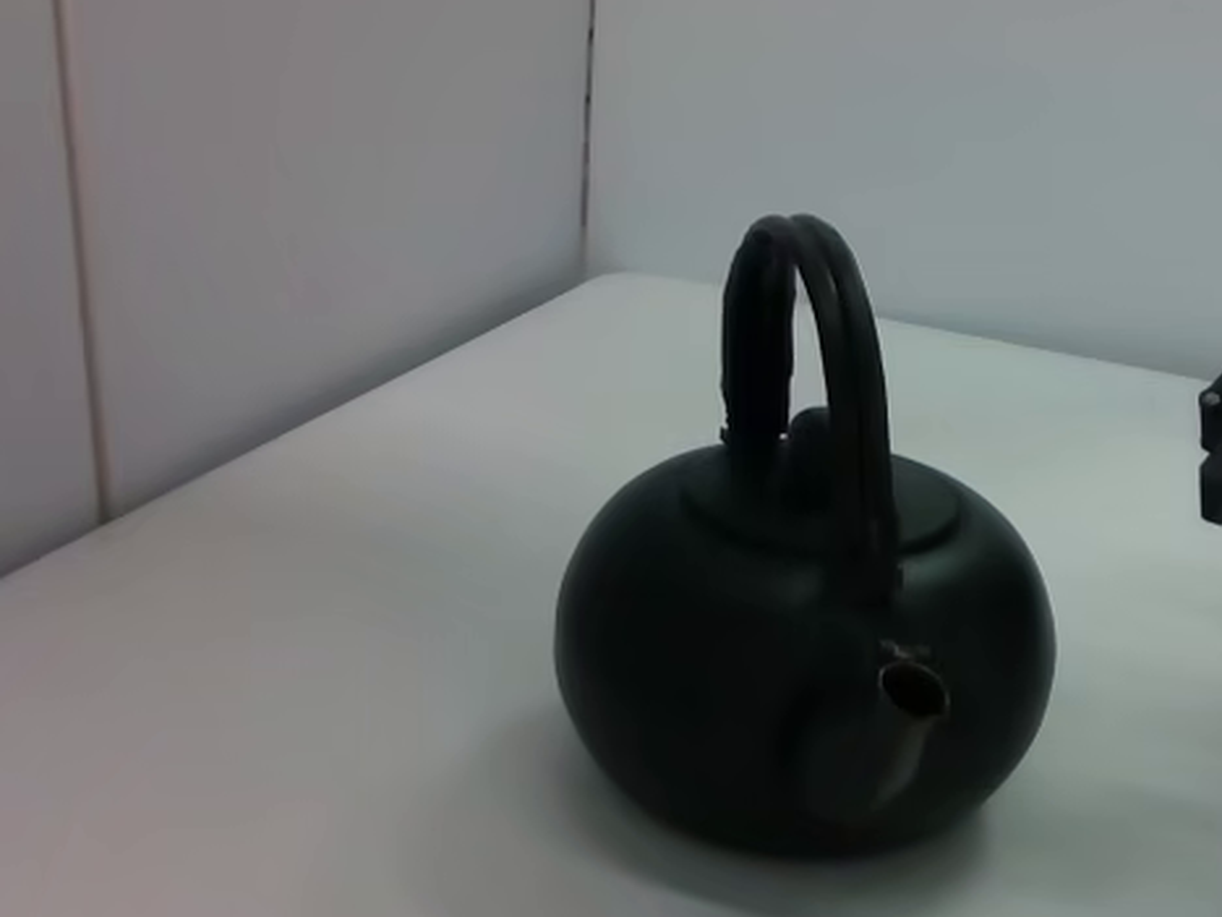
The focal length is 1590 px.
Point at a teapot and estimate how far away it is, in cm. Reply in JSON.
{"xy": [810, 630], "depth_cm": 38.1}
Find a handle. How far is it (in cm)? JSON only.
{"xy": [779, 246], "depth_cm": 39.5}
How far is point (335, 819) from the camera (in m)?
0.416
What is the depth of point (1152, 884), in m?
0.427
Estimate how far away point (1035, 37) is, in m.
0.794
